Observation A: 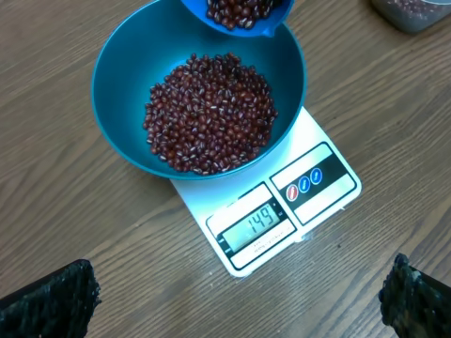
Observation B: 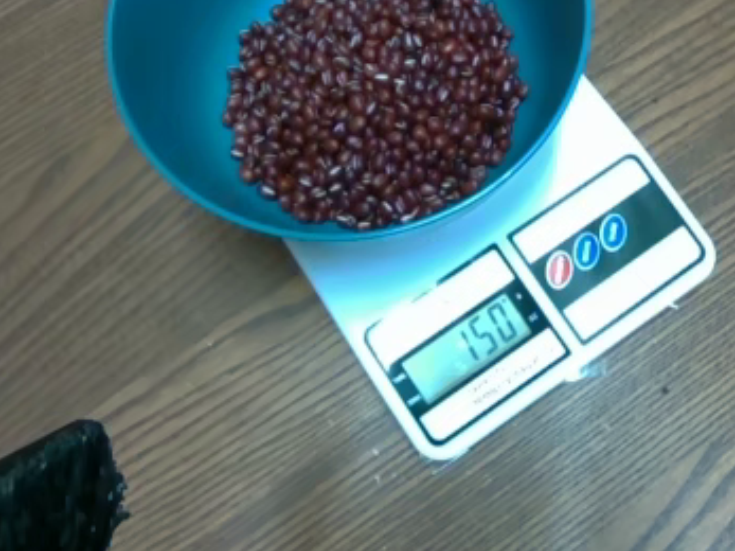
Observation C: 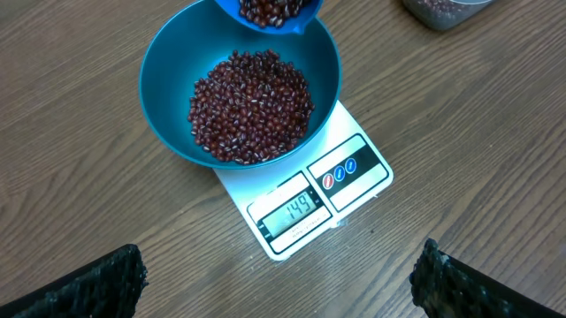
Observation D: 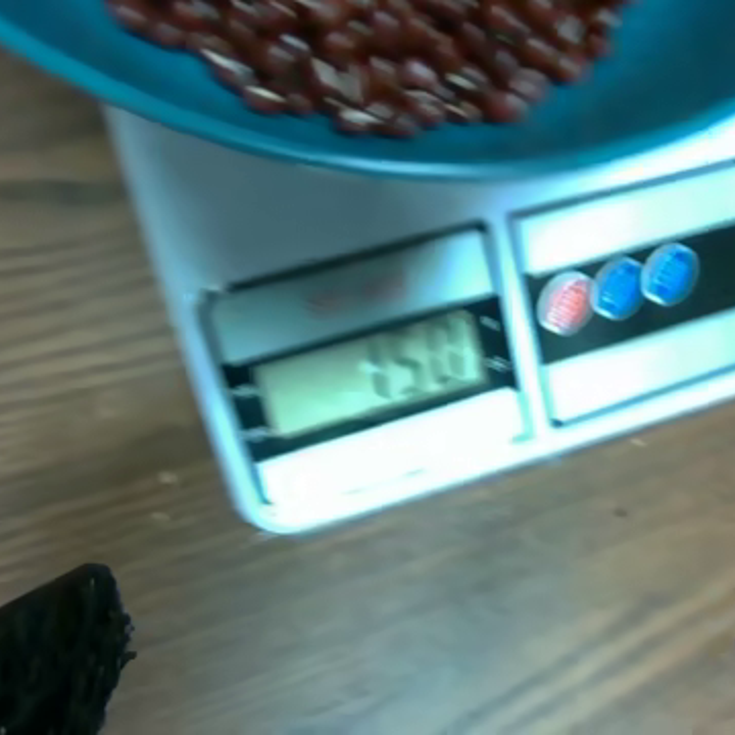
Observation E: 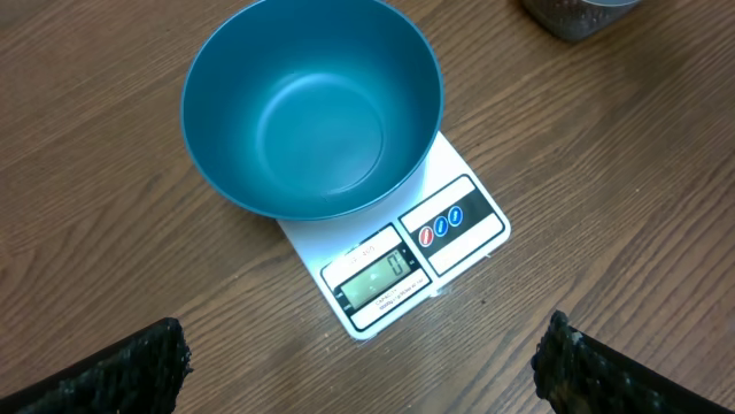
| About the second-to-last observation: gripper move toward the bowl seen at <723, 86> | right 3.7cm; up 6.8cm; forward 2.3cm |
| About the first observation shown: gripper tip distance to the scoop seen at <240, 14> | 22.5cm |
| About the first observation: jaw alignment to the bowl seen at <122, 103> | left 11.0cm; up 0.6cm |
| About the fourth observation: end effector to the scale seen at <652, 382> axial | 8.7cm |
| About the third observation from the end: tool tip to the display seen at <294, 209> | 19.4cm |
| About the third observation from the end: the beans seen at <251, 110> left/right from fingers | left 3.1cm |
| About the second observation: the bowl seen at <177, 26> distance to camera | 27.2cm |
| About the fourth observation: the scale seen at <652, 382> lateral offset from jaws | right 5.4cm |
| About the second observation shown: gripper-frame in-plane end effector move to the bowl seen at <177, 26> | left 11.0cm; up 2.1cm |
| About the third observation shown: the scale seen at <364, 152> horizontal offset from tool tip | right 8.4cm |
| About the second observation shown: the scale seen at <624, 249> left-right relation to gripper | right |
